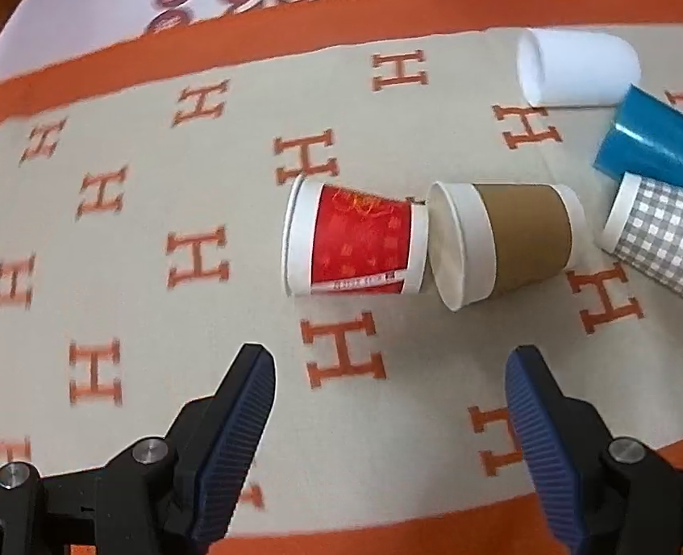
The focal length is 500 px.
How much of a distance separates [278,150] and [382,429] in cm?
22.3

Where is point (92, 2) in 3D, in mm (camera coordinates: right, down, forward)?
(-341, -346, 521)

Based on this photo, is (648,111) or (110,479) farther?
(648,111)

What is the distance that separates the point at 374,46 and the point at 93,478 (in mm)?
425

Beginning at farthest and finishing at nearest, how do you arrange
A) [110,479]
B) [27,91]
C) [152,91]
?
[27,91] > [152,91] > [110,479]

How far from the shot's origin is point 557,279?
0.308m

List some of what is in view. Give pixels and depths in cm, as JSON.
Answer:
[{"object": "brown-sleeved white paper cup", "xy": [506, 243], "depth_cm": 26.2}, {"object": "H-patterned cloth", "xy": [107, 198], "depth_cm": 37.9}]

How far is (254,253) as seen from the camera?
1.126 feet

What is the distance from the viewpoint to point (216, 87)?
415 mm

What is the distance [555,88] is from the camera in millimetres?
334

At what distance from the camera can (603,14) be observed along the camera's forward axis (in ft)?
1.356

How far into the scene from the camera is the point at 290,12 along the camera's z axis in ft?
1.479

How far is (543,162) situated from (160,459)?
1.135ft

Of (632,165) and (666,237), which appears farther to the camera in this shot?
(632,165)

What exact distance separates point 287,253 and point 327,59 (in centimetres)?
23.0

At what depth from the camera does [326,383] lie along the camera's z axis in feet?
0.992

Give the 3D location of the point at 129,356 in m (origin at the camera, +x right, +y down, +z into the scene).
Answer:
(-0.148, 0.057, 0.322)

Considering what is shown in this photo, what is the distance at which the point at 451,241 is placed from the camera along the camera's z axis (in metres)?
0.268
